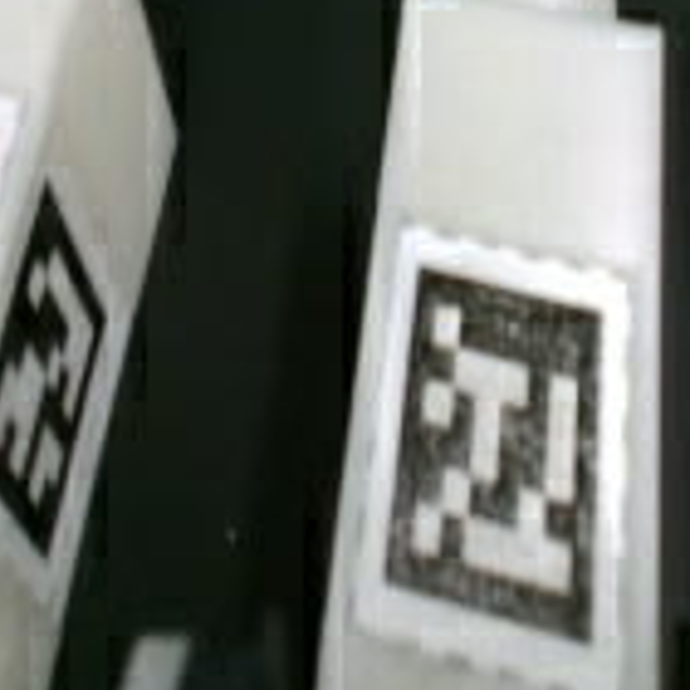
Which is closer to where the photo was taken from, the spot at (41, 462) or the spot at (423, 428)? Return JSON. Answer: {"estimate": "spot at (423, 428)"}
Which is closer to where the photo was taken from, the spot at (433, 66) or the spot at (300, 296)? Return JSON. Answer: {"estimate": "spot at (433, 66)"}
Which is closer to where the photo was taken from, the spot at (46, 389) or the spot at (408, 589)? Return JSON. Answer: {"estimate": "spot at (408, 589)"}
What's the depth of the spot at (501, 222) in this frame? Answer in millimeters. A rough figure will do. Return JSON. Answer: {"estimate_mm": 81}
